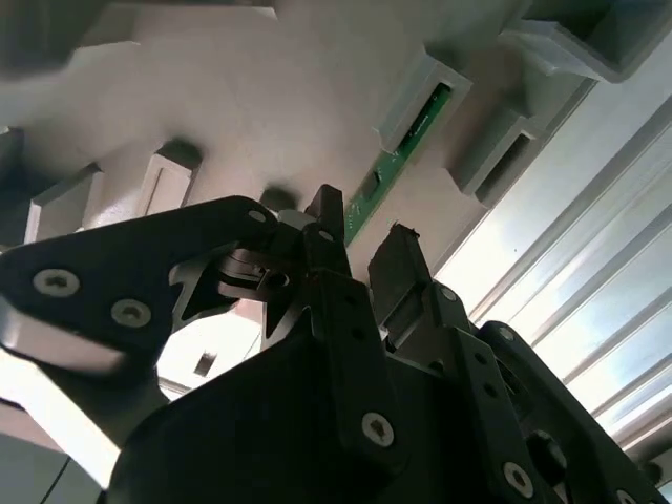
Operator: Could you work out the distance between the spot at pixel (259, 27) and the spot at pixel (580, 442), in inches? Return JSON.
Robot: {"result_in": 6.4}
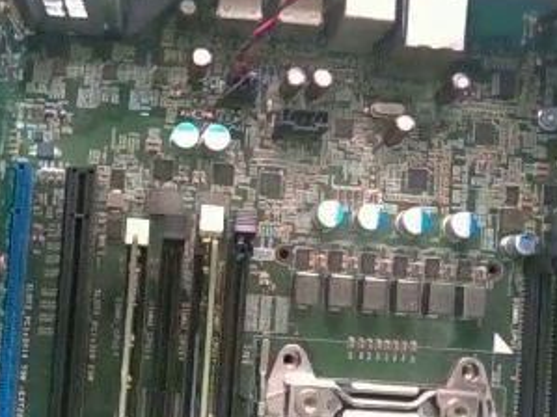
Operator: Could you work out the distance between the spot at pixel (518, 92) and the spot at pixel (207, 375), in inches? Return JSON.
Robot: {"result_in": 5.3}
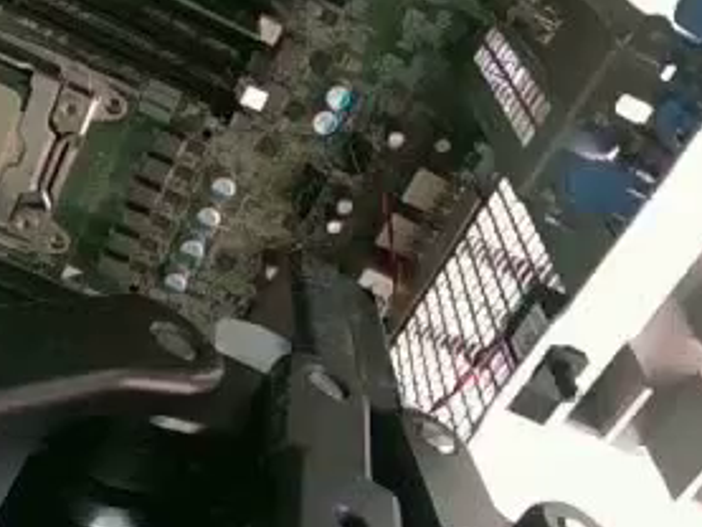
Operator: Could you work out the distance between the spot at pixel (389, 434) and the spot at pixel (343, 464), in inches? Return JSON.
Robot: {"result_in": 0.7}
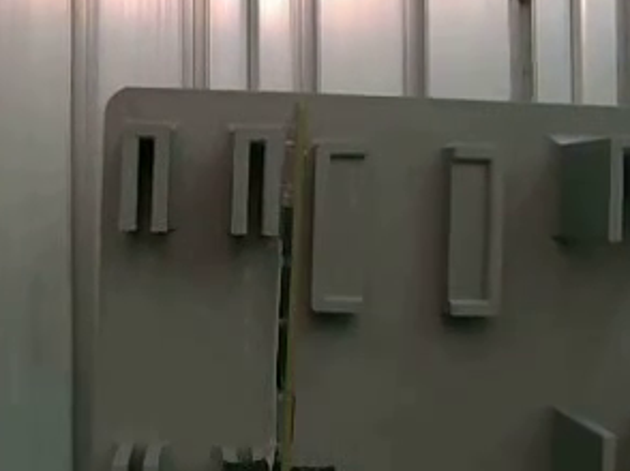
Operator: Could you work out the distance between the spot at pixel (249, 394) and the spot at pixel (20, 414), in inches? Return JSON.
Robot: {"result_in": 3.2}
